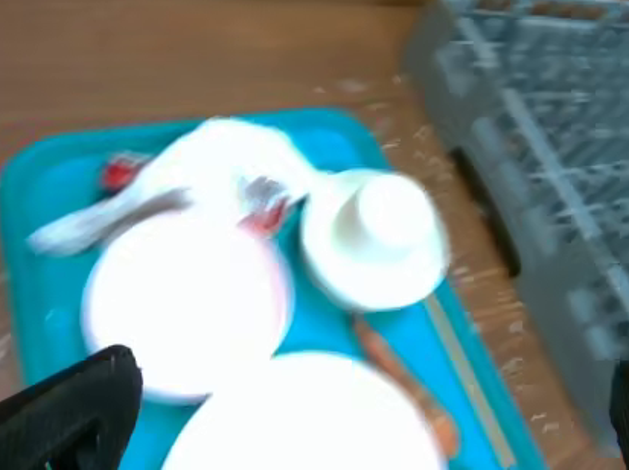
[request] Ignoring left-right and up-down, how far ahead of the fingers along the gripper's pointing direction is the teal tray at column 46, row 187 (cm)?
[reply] 24.6cm
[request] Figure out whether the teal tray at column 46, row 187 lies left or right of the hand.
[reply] left
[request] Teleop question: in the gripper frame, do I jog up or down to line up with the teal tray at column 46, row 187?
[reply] down
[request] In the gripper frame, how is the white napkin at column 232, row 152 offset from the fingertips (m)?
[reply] 0.107m to the left, then 0.058m down, then 0.268m forward
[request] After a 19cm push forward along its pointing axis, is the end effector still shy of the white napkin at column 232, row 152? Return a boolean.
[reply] true
